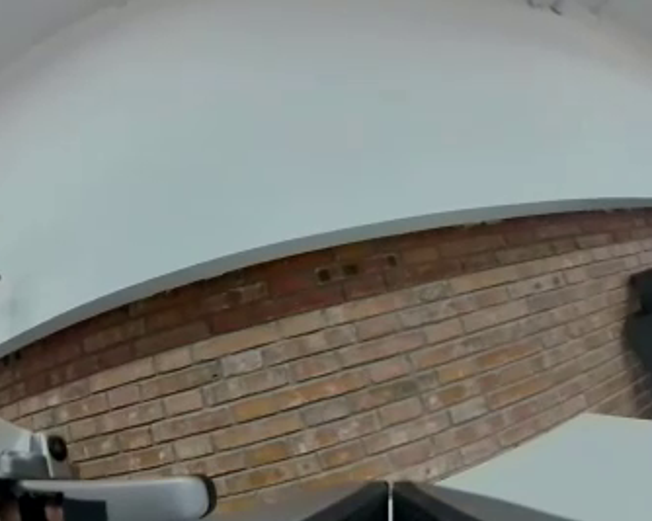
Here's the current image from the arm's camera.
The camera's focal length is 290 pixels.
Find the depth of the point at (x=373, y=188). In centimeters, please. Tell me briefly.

The point at (x=373, y=188) lies at roughly 73.9 cm from the camera.

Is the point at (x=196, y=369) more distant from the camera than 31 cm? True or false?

True.

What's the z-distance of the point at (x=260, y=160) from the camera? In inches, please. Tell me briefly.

The camera is separated from the point at (x=260, y=160) by 30.5 in.

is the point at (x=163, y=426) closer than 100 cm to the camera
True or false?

True.

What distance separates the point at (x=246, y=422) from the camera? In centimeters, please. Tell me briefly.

The point at (x=246, y=422) lies at roughly 66.8 cm from the camera.

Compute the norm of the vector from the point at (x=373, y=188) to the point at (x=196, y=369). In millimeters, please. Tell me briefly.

The point at (x=373, y=188) and the point at (x=196, y=369) sit about 645 mm from each other.

